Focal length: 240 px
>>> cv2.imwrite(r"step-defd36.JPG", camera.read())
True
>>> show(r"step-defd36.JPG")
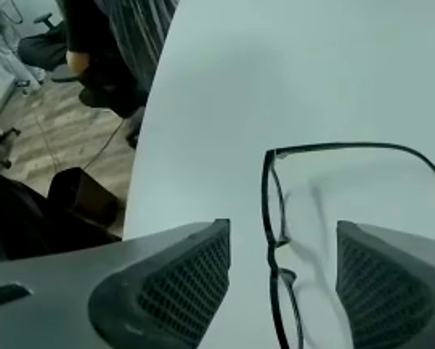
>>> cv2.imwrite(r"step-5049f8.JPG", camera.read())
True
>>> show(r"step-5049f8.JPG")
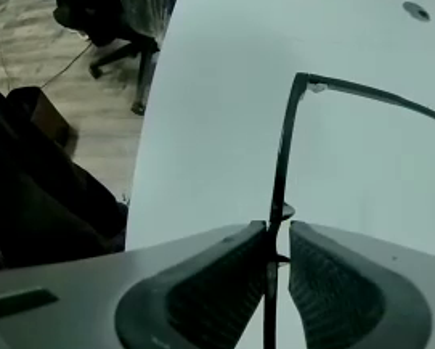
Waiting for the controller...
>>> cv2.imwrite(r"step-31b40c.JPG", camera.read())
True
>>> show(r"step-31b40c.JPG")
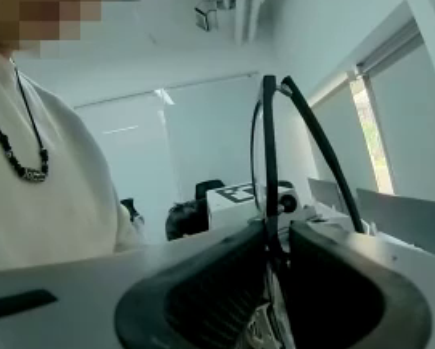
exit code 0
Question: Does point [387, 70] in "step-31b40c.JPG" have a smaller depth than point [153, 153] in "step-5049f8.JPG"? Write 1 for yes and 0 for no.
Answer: 0

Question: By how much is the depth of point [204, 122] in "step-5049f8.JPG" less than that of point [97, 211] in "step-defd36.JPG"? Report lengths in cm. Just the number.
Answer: 86.3

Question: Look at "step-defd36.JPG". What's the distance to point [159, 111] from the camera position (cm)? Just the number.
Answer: 31.7

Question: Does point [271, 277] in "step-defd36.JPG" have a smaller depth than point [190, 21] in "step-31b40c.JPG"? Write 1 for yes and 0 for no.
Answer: 1

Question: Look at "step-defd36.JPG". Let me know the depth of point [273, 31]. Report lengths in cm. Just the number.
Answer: 31.2

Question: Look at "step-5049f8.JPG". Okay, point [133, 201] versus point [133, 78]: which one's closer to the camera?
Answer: point [133, 201]

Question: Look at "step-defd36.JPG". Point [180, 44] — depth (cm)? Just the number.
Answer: 38.2

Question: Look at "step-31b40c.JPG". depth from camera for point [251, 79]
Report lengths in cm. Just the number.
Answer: 257.4

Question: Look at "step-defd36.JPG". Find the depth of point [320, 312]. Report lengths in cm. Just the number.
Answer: 16.3

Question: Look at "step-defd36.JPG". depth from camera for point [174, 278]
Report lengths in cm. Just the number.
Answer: 8.9

